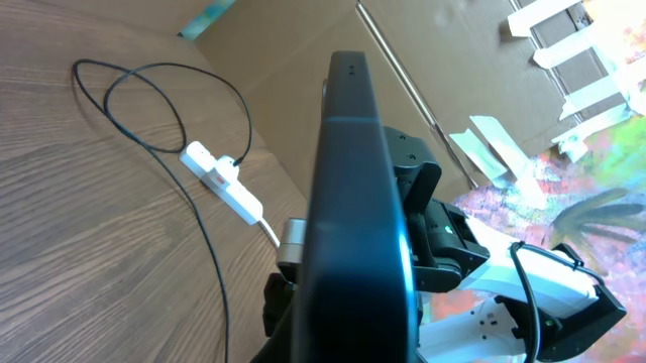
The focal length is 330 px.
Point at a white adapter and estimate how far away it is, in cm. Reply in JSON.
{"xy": [216, 171], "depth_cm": 62.2}
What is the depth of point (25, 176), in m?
0.373
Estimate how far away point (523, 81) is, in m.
0.834
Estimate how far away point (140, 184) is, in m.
0.508
